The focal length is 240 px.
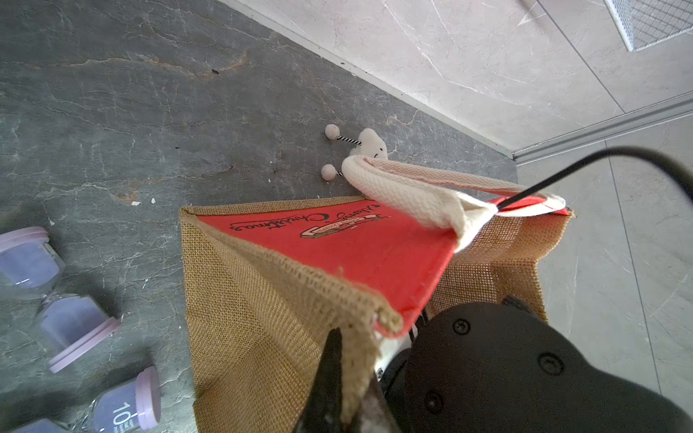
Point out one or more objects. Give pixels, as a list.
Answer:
- canvas bag (337,254)

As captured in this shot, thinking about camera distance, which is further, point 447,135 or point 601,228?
point 601,228

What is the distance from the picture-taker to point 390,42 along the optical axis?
403 mm

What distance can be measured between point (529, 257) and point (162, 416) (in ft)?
1.139

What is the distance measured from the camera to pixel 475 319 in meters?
0.090

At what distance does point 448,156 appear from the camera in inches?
21.28

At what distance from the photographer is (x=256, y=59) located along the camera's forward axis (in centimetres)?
33.8

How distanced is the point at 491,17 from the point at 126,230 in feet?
1.749

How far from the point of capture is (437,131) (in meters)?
0.535

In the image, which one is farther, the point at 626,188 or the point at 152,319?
the point at 626,188

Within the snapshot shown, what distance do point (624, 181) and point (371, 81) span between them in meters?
0.638

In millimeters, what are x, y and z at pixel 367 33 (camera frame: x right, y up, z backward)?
(35, 260, -388)

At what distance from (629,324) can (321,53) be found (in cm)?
83.8

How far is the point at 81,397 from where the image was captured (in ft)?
0.674

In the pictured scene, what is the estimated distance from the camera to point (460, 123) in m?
0.591

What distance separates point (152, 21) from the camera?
27.8 cm

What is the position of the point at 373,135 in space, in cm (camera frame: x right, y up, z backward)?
(4.4, 10.5, -38.0)

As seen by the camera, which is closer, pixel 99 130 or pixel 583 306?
pixel 99 130
